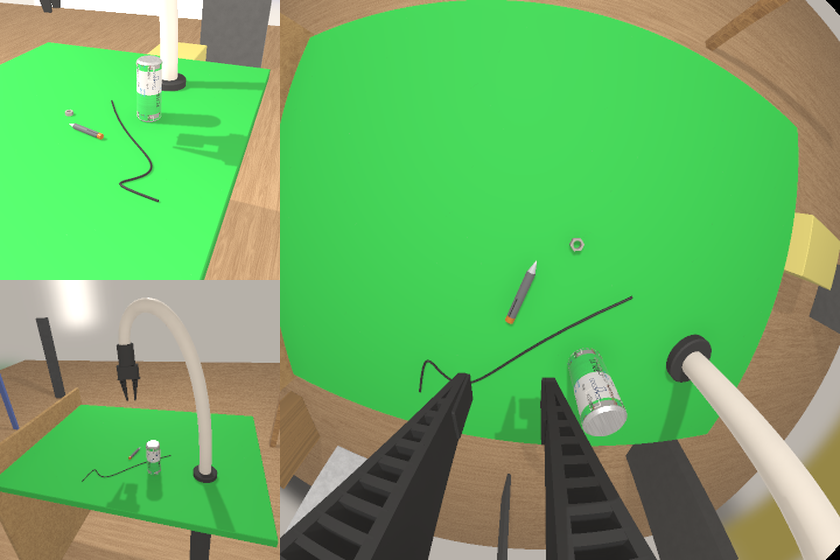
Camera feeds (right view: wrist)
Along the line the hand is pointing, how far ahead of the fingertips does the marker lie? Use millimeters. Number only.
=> 233
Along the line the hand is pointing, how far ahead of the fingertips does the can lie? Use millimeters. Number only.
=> 146
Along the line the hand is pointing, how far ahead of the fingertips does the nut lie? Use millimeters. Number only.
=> 240
